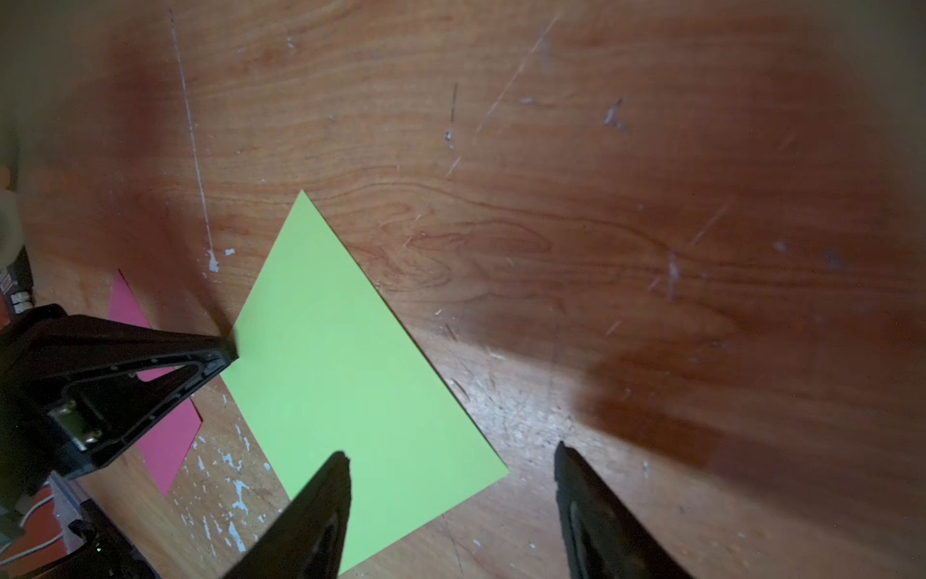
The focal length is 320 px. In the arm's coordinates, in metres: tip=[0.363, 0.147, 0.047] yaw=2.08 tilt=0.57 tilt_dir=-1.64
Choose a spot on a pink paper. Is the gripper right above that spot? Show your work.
Pink paper: at (165, 443)
Where the gripper would land: (497, 413)
Gap right in the picture ≈ -0.307 m
Gap up in the picture ≈ -0.111 m
Picture right, in the arm's axes = (cos(yaw), sin(yaw)) = (cos(2.08), sin(2.08)) = (-0.487, 0.873)
Picture up, in the arm's axes = (-sin(yaw), cos(yaw)) = (-0.873, -0.487)
Move = gap right × picture right + gap up × picture up = -0.307 × (-0.487, 0.873) + (-0.111) × (-0.873, -0.487) = (0.246, -0.214) m
New position = tip + move = (0.363, 0.147) + (0.246, -0.214) = (0.609, -0.067) m
Length of the move = √(0.246² + (-0.214)²) = 0.326 m
Lined up (within 0.02 m)? 0.326 ≥ 0.02, so no
